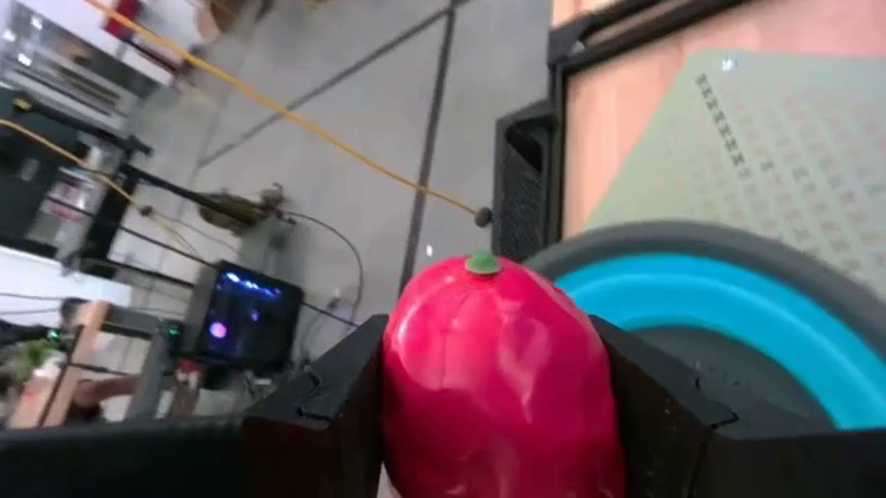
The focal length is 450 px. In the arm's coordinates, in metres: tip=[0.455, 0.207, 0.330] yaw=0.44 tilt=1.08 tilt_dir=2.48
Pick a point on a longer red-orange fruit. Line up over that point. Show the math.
Longer red-orange fruit: at (494, 374)
Going straight down, the gripper lands at: (487, 331)
Offset right in the image ~ 0.017 m
Offset up in the image ~ -0.019 m
Image right, in the arm's axes = (cos(yaw), sin(yaw)) = (cos(0.44), sin(0.44)) = (0.905, 0.426)
Image up, in the arm's axes = (-sin(yaw), cos(yaw)) = (-0.426, 0.905)
Move = offset right * image right + offset up * image up = 0.017 * (0.905, 0.426) + (-0.019) * (-0.426, 0.905) = (0.023, -0.010) m
New position = tip + move = (0.455, 0.207) + (0.023, -0.010) = (0.478, 0.197) m
Length of the move = sqrt(0.023**2 + (-0.010)**2) = 0.025 m
Lined up already (within 0.02 m)? 0.025 >= 0.02, so no
